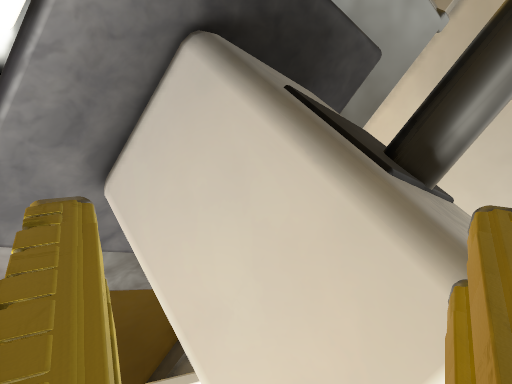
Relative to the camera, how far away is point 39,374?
0.071m

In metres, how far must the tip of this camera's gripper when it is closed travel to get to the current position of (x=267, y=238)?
0.196

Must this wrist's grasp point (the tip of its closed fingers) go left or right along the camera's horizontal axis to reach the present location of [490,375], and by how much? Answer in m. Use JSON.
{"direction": "right", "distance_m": 0.036}

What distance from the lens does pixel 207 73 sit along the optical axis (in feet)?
1.391

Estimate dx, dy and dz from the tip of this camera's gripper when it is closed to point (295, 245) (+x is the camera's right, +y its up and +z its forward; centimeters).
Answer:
(2.2, -2.0, 17.6)

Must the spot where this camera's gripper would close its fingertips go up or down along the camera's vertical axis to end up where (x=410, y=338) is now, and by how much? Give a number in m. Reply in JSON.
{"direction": "down", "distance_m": 0.070}

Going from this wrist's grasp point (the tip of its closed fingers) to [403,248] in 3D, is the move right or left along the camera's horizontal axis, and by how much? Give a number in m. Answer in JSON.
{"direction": "right", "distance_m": 0.088}

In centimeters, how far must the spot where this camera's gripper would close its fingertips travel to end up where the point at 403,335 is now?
15.7

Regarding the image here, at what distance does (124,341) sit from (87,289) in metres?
2.405

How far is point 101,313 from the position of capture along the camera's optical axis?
0.086m

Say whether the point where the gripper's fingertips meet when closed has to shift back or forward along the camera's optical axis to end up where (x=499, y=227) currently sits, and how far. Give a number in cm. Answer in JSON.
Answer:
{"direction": "back", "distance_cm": 2.5}

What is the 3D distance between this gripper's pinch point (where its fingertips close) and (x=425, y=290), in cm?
15.1

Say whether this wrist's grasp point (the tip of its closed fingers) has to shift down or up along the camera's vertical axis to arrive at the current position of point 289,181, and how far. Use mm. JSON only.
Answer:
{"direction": "up", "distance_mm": 31}

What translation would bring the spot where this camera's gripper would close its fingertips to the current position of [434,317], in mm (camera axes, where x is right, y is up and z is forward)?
(100, -54, 103)

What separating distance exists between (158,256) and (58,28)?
24.9 cm

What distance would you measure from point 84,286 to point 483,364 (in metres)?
0.088

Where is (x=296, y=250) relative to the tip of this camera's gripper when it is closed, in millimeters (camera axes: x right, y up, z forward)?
(23, -24, 175)

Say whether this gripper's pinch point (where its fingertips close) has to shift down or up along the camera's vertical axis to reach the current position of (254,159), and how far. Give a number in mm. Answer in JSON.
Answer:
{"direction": "up", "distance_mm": 51}

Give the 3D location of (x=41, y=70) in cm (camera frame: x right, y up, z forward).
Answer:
(-22.1, 12.5, 42.1)

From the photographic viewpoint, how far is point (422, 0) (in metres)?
0.719
